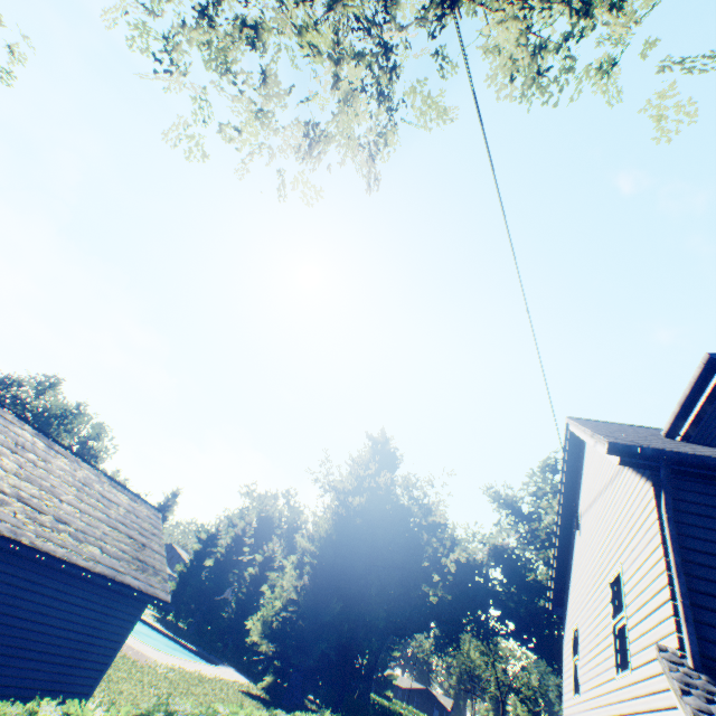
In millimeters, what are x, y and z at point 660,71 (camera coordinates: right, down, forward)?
(5551, -5263, 6566)

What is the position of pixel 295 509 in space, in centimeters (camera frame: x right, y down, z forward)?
(-1257, 3070, 7250)

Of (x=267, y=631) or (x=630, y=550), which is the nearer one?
(x=630, y=550)

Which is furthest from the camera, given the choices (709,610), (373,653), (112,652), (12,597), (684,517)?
(373,653)

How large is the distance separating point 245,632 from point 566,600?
133ft

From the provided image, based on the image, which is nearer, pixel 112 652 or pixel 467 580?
pixel 112 652

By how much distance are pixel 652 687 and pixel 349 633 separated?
33.4m

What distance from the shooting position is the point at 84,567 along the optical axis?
9.15 metres

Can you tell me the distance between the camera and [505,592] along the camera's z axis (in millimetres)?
45250

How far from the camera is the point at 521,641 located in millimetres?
40156

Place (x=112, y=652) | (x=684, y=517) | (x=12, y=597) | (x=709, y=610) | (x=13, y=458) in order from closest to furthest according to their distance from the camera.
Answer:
1. (x=709, y=610)
2. (x=684, y=517)
3. (x=12, y=597)
4. (x=13, y=458)
5. (x=112, y=652)

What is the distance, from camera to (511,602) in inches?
1718

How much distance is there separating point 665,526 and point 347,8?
9.71 m

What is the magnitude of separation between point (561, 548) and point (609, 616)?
236 inches

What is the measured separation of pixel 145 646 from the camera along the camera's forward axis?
24.6 meters

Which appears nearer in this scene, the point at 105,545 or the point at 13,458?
the point at 13,458

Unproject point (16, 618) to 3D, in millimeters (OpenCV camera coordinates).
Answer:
(-7772, 5915, 8141)

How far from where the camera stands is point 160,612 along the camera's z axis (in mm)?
46250

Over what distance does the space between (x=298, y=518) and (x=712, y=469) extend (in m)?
71.3

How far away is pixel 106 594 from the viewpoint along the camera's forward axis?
9945 mm

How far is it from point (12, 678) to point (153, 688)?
477 inches

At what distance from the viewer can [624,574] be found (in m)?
6.13

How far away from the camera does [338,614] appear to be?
3153cm
